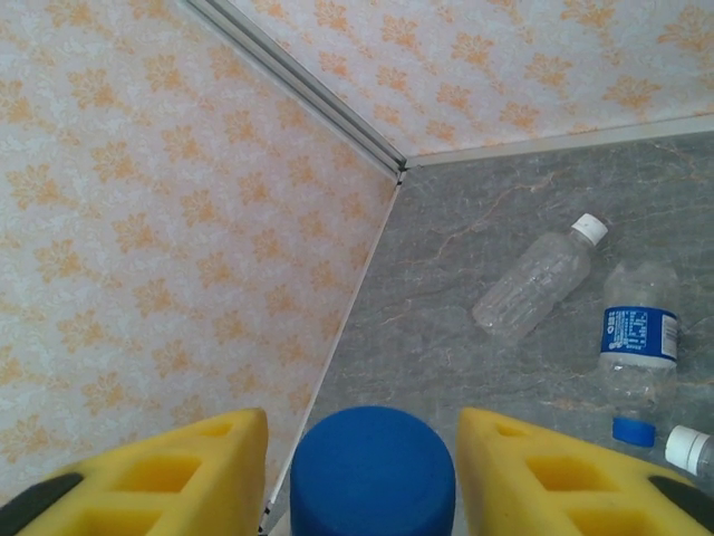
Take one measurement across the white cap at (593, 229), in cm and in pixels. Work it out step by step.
Physical span: about 3.0 cm
Opposite edges: (579, 219), (603, 237)
Span in pixels = sqrt((603 - 579)^2 + (237 - 219)^2) = 30 px
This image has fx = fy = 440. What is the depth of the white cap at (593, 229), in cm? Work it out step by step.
Distance from the camera = focal length * physical span / span in pixels = 440 * 3.0 / 30 = 44.0 cm
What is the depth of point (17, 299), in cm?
51.7
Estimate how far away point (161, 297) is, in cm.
61.9
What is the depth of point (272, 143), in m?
0.706
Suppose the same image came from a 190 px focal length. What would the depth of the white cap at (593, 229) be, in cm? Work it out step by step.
Distance from the camera = focal length * physical span / span in pixels = 190 * 3.0 / 30 = 19.0 cm
